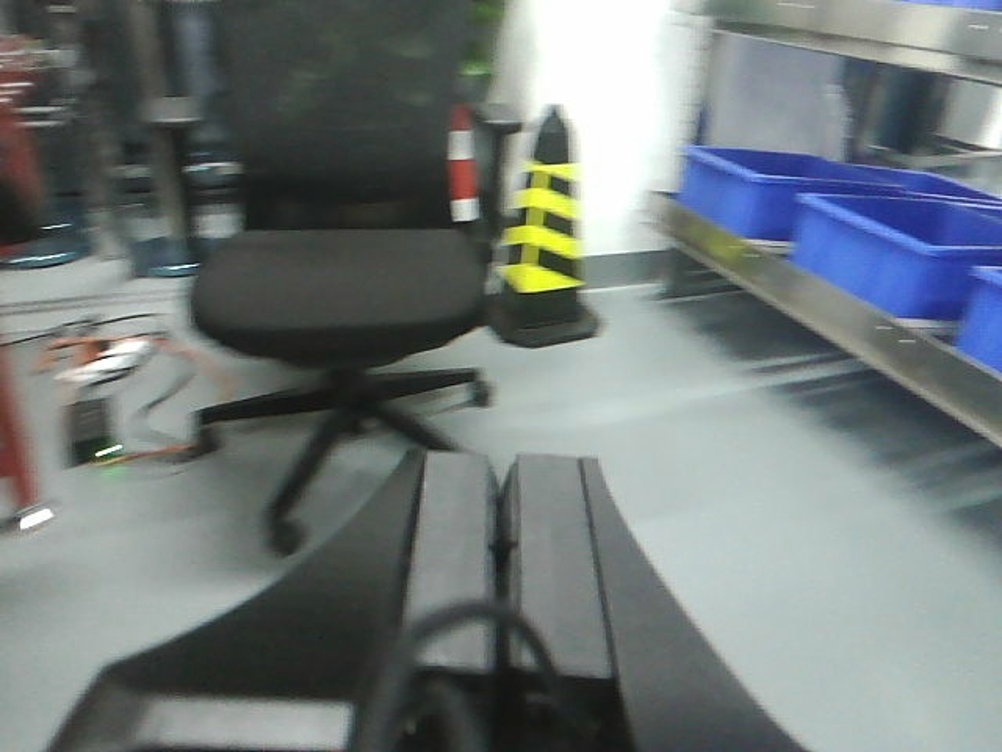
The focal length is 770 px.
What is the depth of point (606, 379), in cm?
197.0
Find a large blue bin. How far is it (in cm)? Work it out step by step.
Position in the image: (976, 328)
Edges: (979, 268), (979, 359)
Span in pixels = 359 − 268 = 91 px
True span ≈ 16.1 cm
Distance = focal length × true span / span in pixels = 770 × 16.1 / 91 = 136.2 cm
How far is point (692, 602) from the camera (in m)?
1.291
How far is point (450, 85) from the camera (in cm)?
149.6
